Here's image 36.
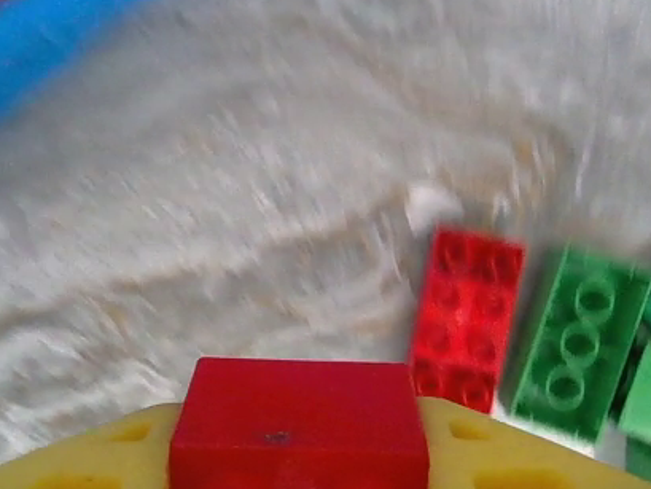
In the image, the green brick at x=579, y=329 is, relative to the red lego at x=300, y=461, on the right.
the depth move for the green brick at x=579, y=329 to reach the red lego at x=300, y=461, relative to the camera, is closer
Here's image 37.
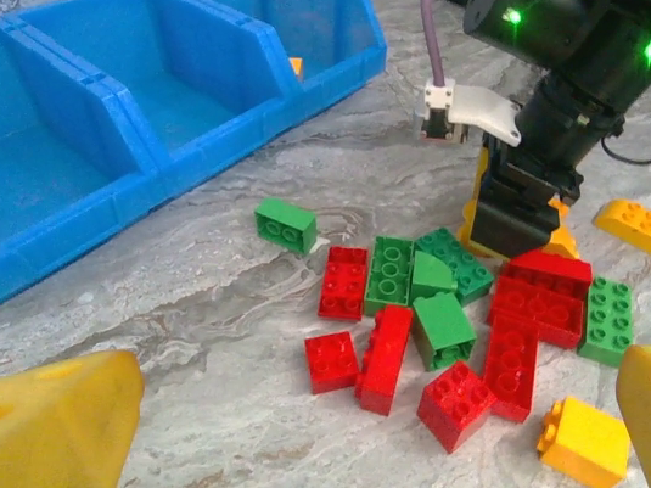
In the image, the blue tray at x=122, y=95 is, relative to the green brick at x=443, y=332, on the left.
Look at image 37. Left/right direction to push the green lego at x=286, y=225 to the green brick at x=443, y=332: right.
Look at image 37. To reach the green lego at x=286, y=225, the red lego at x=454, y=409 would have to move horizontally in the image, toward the left.
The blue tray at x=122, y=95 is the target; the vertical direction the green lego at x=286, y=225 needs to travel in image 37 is up.
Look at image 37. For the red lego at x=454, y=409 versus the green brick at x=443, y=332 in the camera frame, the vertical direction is down.
